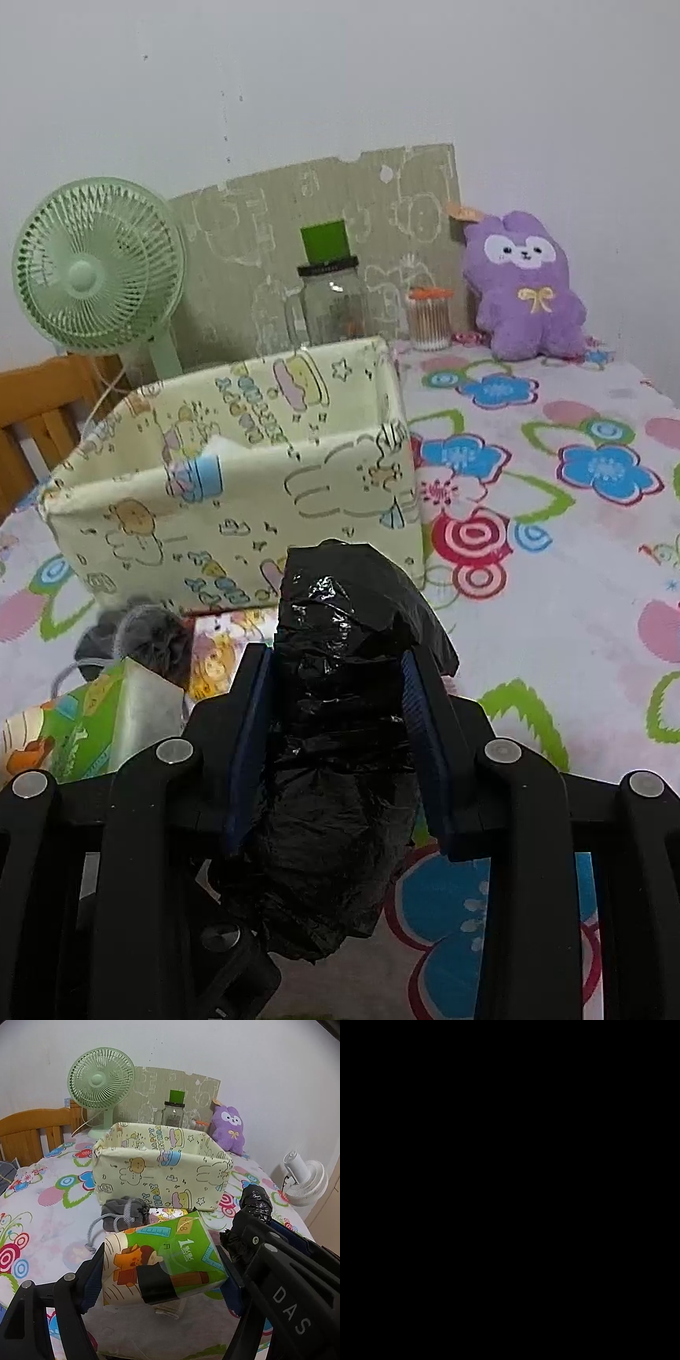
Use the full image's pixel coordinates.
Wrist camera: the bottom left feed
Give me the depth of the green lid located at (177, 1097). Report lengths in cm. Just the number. 48.0
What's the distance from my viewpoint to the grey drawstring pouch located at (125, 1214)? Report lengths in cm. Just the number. 16.5
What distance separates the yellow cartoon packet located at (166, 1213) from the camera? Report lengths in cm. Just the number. 21.4
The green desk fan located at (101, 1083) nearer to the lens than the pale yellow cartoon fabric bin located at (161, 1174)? No
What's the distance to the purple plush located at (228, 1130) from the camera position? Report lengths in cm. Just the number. 54.8
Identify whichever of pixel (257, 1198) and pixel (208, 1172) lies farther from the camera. pixel (208, 1172)
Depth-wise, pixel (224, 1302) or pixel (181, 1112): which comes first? pixel (224, 1302)
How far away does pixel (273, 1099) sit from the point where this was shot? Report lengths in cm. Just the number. 56.7
